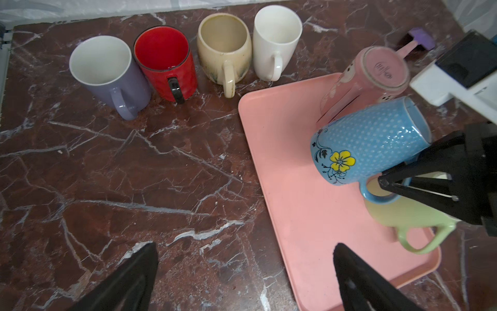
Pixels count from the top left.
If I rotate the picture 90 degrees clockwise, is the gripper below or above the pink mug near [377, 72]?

above

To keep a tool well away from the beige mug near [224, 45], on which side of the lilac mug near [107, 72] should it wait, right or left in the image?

left

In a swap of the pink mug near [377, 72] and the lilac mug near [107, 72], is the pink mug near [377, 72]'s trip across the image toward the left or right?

left

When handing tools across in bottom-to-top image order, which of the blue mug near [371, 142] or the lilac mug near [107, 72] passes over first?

the blue mug

